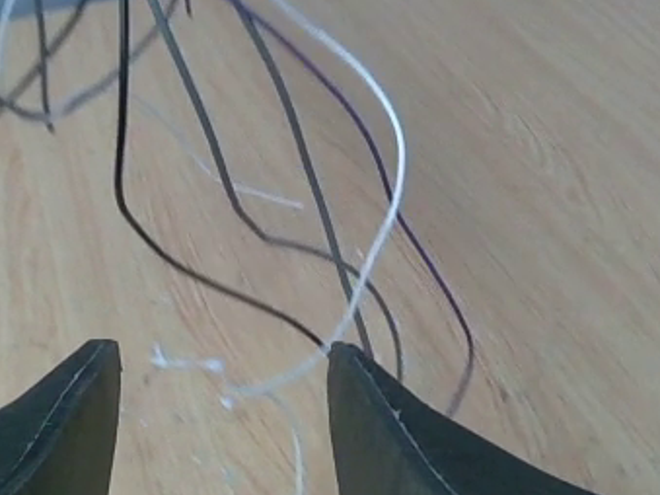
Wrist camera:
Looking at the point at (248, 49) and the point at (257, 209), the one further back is the point at (248, 49).
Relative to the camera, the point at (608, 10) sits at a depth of 64.6 cm.
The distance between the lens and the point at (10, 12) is 67.3 cm.
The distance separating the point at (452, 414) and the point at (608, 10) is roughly 41.7 cm.
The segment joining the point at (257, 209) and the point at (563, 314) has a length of 18.6 cm.
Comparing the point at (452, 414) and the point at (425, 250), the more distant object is the point at (425, 250).
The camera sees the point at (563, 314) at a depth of 42.1 cm.
